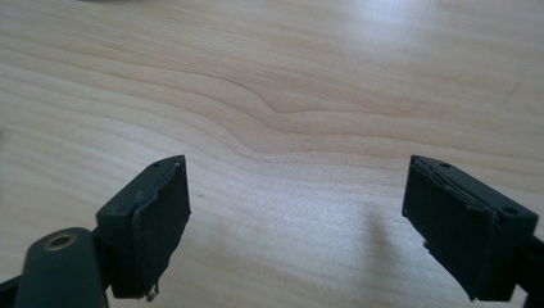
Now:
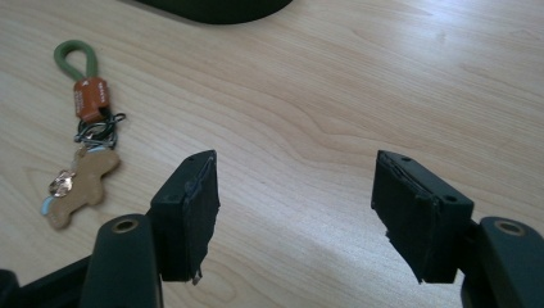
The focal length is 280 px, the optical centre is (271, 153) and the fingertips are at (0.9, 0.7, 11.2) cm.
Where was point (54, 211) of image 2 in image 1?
out of view
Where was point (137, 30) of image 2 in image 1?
[17, 16]
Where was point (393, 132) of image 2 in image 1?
[369, 98]
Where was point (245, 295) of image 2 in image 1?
out of view
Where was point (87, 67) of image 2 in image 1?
out of view
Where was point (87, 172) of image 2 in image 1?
out of view
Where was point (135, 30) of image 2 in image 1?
[14, 17]
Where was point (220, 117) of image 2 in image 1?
[134, 114]
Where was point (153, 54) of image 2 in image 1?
[39, 45]
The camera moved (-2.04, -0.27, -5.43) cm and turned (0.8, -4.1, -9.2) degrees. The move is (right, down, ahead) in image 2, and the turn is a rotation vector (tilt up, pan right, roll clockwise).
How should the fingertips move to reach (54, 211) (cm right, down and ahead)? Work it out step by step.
Match in image 1: out of view, so can't triangulate
Depth by eye ≈ 17.8 cm
Right of the camera ≈ -14.0 cm
Down from the camera ≈ 3.7 cm
From the fingertips = (right, down, depth) − fingertips = (-14.0, 3.7, 17.8) − (0.9, 0.7, 11.2) = (-14.9, 3.0, 6.6) cm
Would the fingertips close on that exact spot? no
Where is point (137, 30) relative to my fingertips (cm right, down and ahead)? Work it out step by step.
Match in image 1: (17, 16)
Lens distortion: small
With the camera's turn undone = (17, 16) rotated by (-0.8, 4.1, 9.2) degrees = (76, -7)
Parallax in x = 76 − 137 = -61 px
Pixels from centre = 76 − 271 = -195 px
Depth = (focal length × move right − pixels from centre × move ahead) / parallax = (280 × (-2.04) − (-195) × (-5.43)) / (-61) = (-571.2 − 1058.85) / (-61) = -1630.05 / (-61) = 26.7 cm
Right of the camera ≈ -12.9 cm
Down from the camera ≈ -11.9 cm
From the fingertips = (right, down, depth) − fingertips = (-12.9, -11.9, 26.7) − (0.9, 0.7, 11.2) = (-13.8, -12.6, 15.5) cm
Would the fingertips close on that exact spot? no
